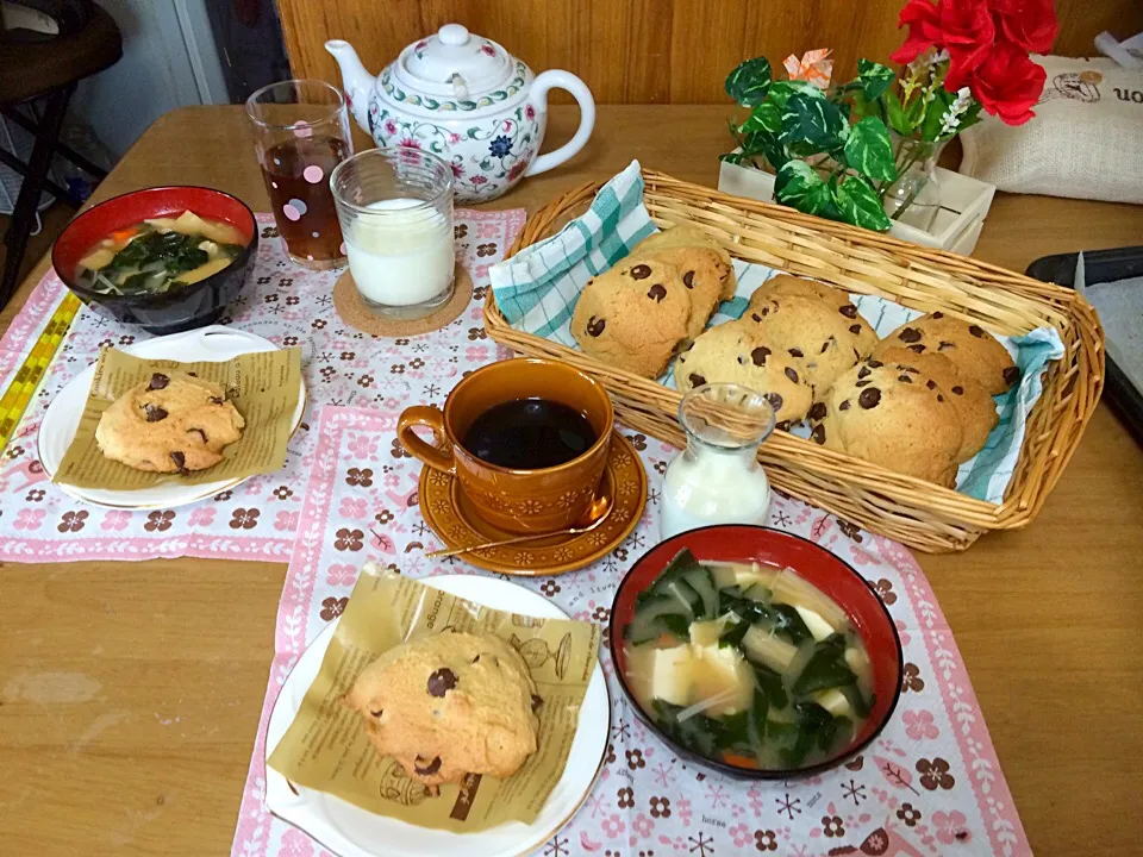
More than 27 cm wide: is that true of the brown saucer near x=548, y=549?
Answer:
Nope.
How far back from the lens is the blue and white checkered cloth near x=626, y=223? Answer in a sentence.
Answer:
The depth of the blue and white checkered cloth near x=626, y=223 is 83.3 cm.
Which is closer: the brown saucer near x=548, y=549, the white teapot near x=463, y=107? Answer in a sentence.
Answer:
Between the brown saucer near x=548, y=549 and the white teapot near x=463, y=107, the one that comes first in depth is the brown saucer.
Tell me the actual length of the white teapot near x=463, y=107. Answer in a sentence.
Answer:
Judging from the image, the white teapot near x=463, y=107 is about 21.4 cm long.
